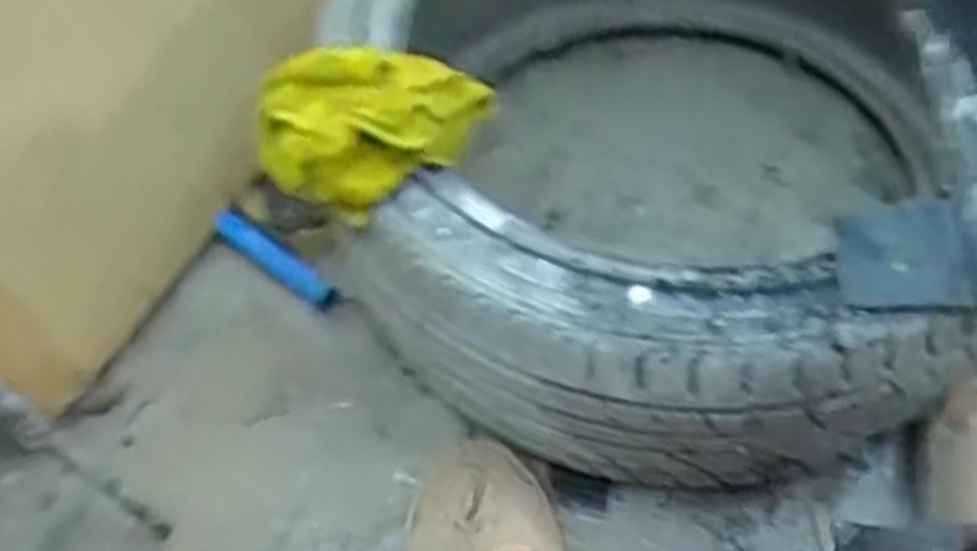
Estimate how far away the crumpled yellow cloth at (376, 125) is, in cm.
69.5
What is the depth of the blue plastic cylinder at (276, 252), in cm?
93.3
